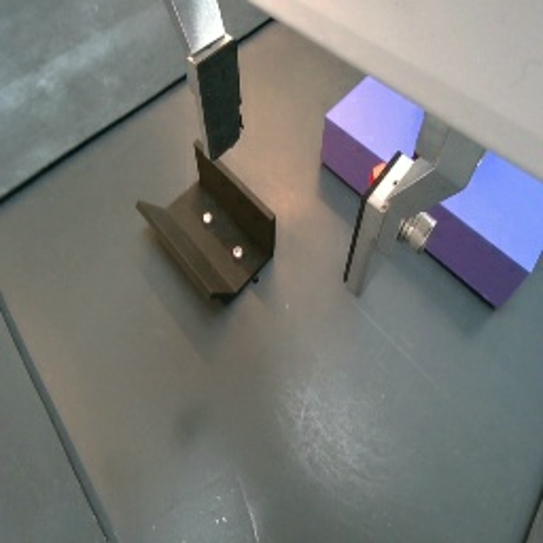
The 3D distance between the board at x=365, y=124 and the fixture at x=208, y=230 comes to 0.194 meters.
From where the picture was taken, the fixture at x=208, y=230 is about 0.362 meters away.
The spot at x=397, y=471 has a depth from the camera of 0.265 meters.
